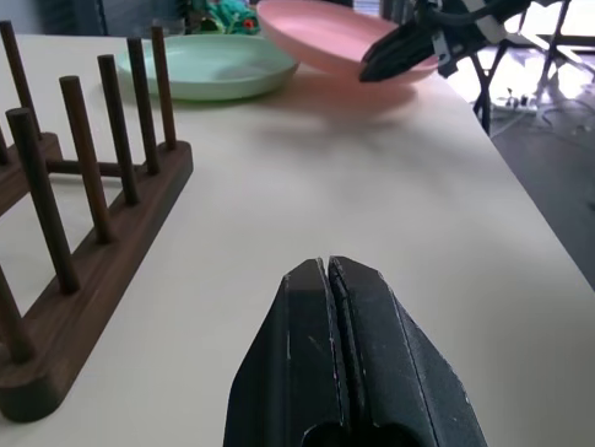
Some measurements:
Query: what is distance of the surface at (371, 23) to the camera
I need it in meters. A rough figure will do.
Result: 0.55
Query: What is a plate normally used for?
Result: Serving or holding food.
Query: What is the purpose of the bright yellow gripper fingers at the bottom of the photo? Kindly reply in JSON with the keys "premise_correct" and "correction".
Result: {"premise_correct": false, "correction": "The gripper fingers at the bottom of the photo are black, not bright yellow; such fingers are used to grasp objects."}
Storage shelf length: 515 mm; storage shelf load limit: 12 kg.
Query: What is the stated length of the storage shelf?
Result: 515 mm.
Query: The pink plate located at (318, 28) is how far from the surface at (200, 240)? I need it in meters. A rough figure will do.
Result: 0.36
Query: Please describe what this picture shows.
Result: The picture shows a pale tabletop with a dark wooden rack with upright pegs, plates in the background, and black gripper fingers in the foreground.
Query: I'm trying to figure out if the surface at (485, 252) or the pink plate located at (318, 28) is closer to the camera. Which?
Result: surface at (485, 252)
